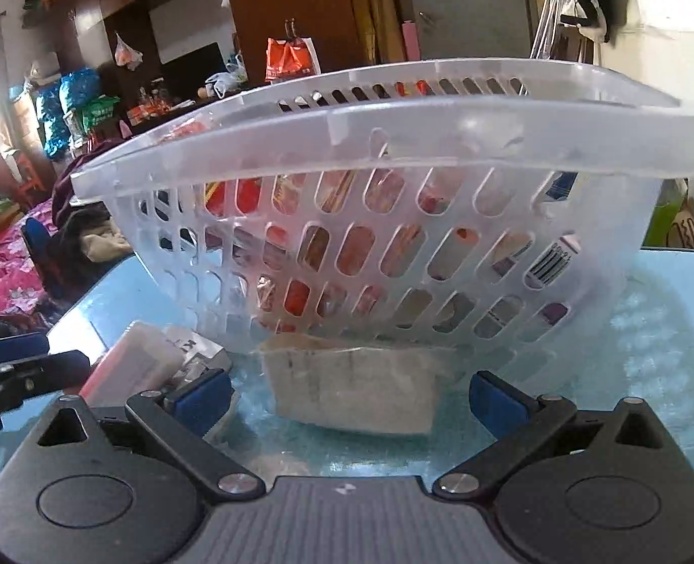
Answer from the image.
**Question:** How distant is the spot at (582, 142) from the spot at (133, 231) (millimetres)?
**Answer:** Around 199 millimetres.

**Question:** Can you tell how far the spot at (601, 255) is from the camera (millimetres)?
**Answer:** 101 millimetres from the camera.

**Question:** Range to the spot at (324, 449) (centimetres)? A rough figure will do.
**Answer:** Its depth is about 16 centimetres.

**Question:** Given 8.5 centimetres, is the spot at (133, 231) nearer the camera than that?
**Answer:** Nope.

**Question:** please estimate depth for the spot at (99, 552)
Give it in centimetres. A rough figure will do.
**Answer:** That's 3 centimetres.

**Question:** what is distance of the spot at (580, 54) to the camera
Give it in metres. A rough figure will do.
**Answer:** The camera is 1.02 metres from the spot at (580, 54).

